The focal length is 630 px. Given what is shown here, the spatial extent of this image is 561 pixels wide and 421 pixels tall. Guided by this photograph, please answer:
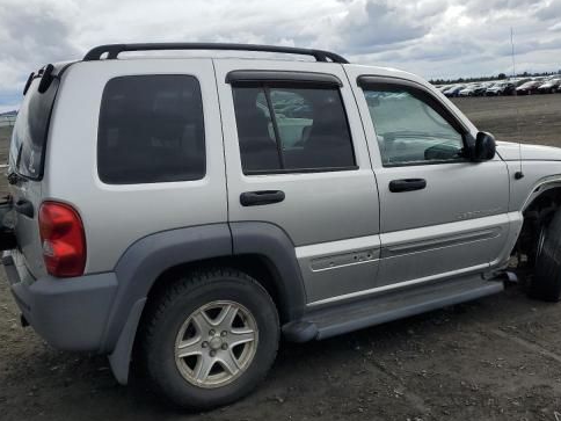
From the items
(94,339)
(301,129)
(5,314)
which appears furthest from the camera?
(5,314)

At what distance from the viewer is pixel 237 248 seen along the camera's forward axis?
340 cm

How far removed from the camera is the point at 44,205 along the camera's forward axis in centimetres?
307

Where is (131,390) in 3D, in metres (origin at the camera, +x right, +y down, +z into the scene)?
(-0.92, 1.11, 3.86)

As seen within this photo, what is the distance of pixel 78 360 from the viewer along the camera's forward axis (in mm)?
4340

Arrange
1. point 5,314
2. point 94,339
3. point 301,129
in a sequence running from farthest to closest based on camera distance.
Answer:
1. point 5,314
2. point 301,129
3. point 94,339

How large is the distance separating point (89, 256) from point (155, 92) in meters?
0.95

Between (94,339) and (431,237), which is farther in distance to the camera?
(431,237)

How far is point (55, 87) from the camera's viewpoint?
3328 millimetres

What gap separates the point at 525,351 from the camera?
412cm

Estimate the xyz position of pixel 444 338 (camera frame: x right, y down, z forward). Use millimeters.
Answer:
(1156, 899, 4434)

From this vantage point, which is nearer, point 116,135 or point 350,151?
point 116,135

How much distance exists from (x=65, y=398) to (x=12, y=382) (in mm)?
512

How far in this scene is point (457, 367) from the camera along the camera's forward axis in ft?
13.0

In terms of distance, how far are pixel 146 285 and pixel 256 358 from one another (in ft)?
2.75

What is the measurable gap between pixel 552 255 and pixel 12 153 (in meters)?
3.99

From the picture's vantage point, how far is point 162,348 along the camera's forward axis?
10.8 feet

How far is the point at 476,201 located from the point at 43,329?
297 cm

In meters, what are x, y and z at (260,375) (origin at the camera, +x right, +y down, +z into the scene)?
(-0.12, 0.96, 3.66)

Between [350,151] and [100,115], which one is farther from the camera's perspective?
[350,151]

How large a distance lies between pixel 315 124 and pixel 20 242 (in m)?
1.90

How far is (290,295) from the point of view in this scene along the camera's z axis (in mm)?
3699

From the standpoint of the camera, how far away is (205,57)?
3.59 metres
